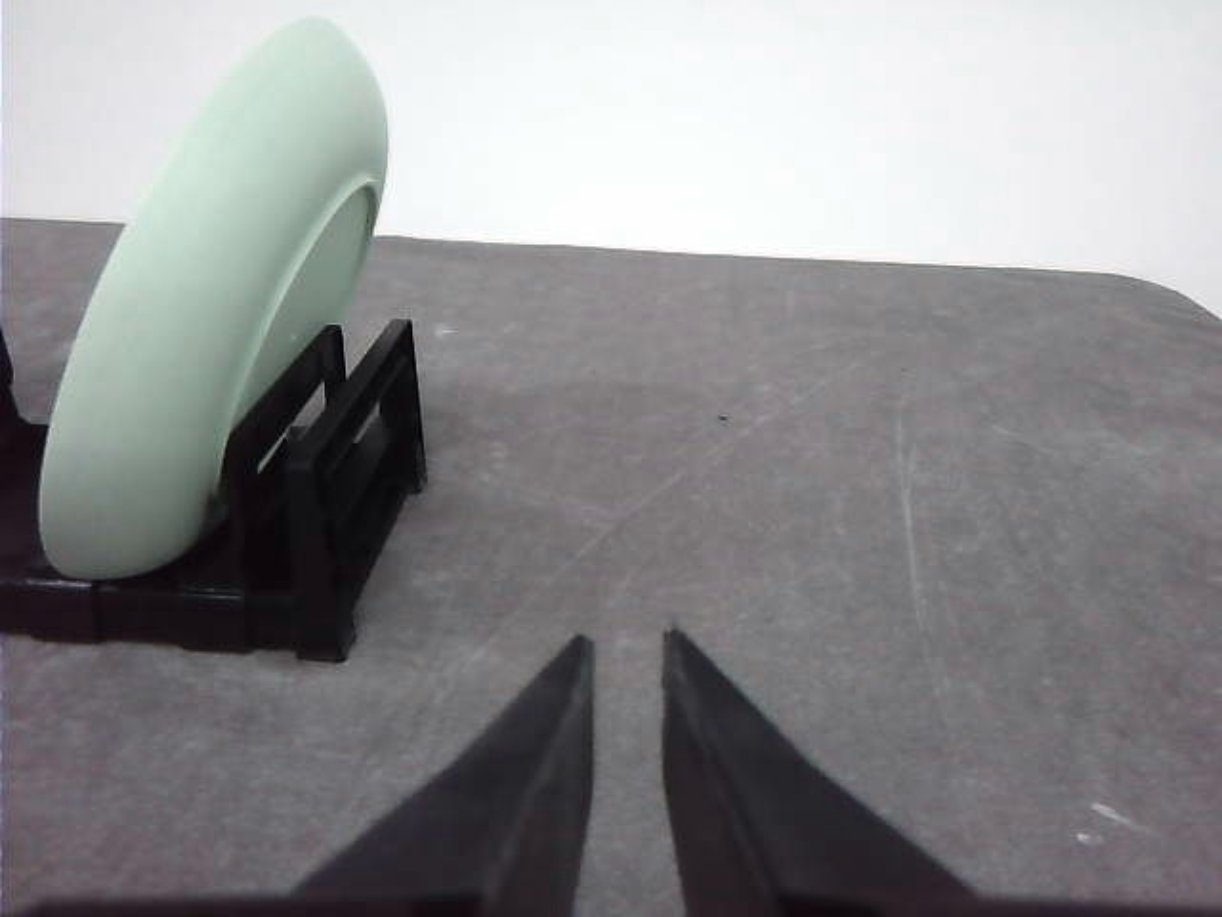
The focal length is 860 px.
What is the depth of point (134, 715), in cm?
27.2
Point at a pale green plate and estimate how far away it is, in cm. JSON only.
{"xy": [239, 256], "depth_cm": 22.1}
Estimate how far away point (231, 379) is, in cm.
23.7
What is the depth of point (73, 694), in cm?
27.7
